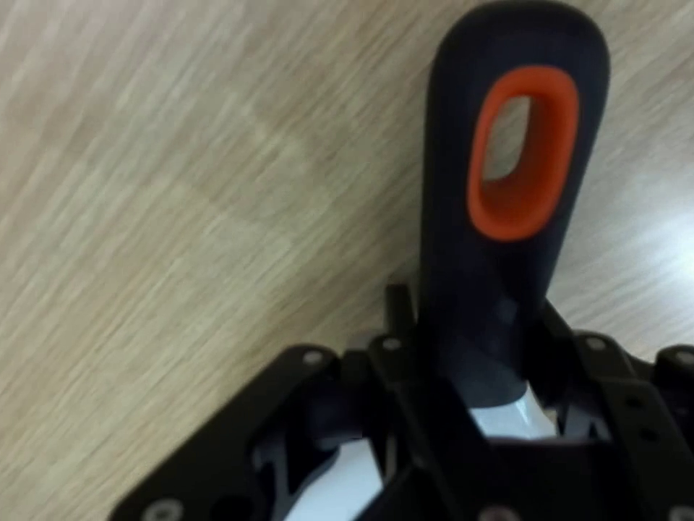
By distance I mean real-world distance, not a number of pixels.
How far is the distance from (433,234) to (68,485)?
8.36 inches

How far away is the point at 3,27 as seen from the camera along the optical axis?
5.27 inches

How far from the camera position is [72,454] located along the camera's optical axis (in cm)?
22.9

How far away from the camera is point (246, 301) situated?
18.2 centimetres

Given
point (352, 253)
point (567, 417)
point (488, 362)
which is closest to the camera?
point (567, 417)

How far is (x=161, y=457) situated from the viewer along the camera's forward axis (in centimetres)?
23.0

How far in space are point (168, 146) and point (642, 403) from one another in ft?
0.432

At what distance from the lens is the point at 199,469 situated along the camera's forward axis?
0.087 metres

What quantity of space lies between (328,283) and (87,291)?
0.264ft

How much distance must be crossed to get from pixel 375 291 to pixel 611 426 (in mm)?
98

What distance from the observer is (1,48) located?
13.6 cm

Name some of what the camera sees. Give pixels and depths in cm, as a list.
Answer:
- dark handle (486,278): 13.3 cm

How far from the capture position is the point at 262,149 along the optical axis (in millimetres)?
151

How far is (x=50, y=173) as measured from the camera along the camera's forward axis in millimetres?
156

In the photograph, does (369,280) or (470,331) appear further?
(369,280)

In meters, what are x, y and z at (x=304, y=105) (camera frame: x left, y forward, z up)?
(0.011, 0.144, 0.042)

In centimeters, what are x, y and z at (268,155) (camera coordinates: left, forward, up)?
(2.2, 15.2, 3.0)
